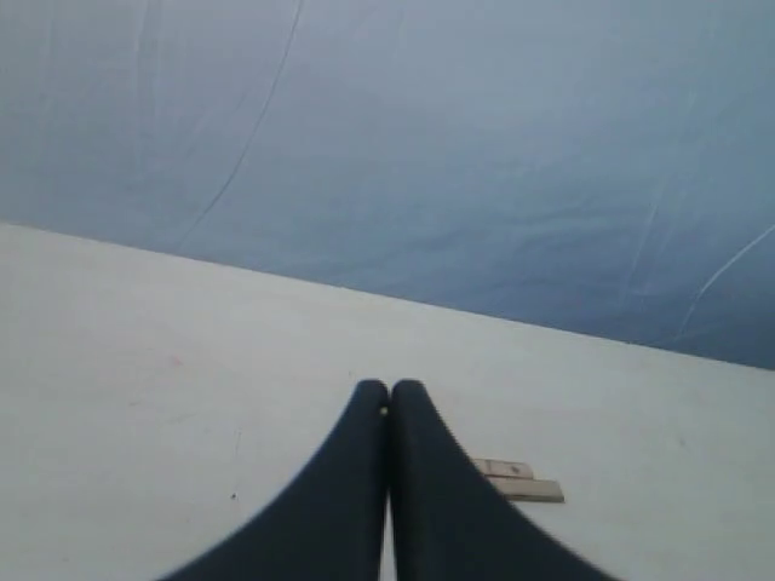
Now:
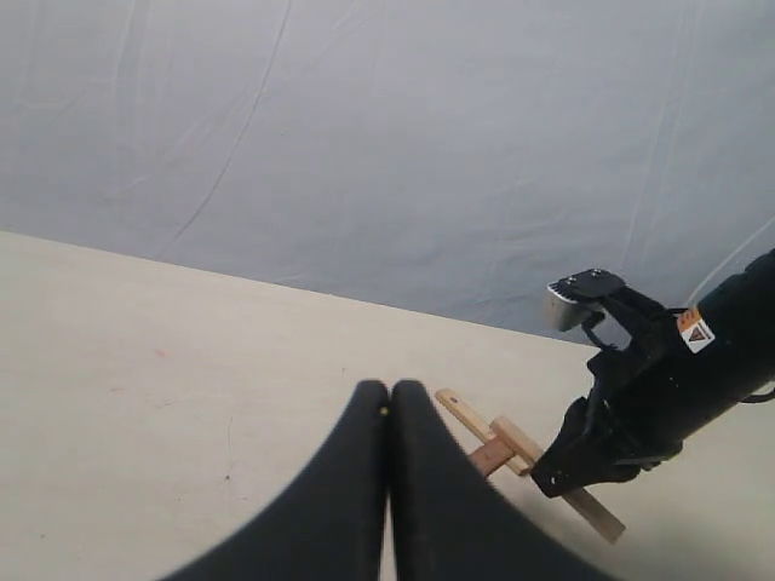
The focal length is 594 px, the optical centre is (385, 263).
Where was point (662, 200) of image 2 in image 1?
[688, 187]
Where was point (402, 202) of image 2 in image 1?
[419, 188]
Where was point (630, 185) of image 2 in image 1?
[655, 172]
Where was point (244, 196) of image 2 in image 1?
[261, 182]
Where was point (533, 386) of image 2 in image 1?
[537, 388]
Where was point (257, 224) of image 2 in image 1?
[274, 209]
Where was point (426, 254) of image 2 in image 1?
[442, 239]
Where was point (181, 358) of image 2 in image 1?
[195, 366]
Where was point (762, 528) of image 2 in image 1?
[748, 543]
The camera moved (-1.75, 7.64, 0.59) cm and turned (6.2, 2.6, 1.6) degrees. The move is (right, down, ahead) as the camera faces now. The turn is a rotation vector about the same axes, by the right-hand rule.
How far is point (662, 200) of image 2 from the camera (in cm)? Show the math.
In image 1: (688, 187)
Lens distortion: small
Without the rotation = (688, 187) rotated by (-6.2, -2.6, -1.6) degrees = (651, 245)
Parallax in y = 245 - 200 = 45 px
Pixels from centre = 245 - 263 = -18 px
Depth = (focal length * move down - pixels from centre * move ahead) / parallax = (594 * 7.64 - (-18) * 0.59) / 45 = (4538.16 - (-10.62)) / 45 = 4548.78 / 45 = 101.1 cm
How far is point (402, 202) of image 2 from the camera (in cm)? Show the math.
In image 1: (419, 188)
Lens distortion: small
Without the rotation = (419, 188) rotated by (-6.2, -2.6, -1.6) degrees = (391, 252)
Parallax in y = 252 - 202 = 50 px
Pixels from centre = 252 - 263 = -11 px
Depth = (focal length * move down - pixels from centre * move ahead) / parallax = (594 * 7.64 - (-11) * 0.59) / 50 = (4538.16 - (-6.49)) / 50 = 4544.65 / 50 = 90.9 cm
